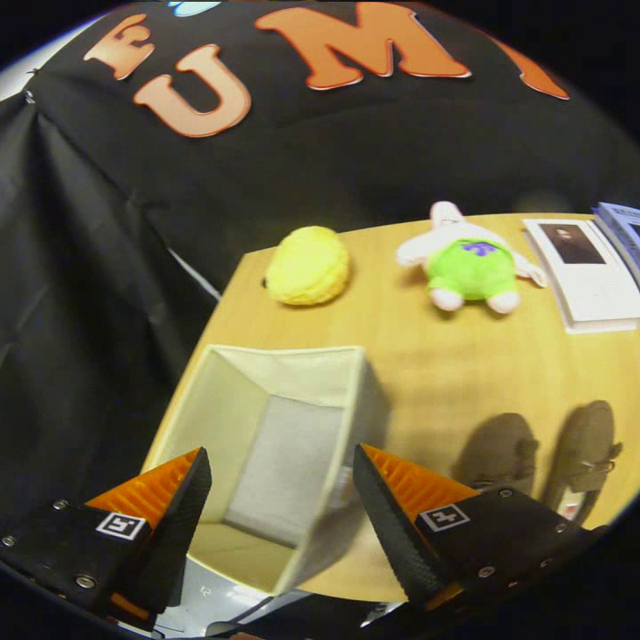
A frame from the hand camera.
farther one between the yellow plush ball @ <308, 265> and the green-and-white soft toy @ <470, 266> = The yellow plush ball
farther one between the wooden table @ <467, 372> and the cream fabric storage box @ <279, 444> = The cream fabric storage box
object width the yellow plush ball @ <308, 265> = 6 in
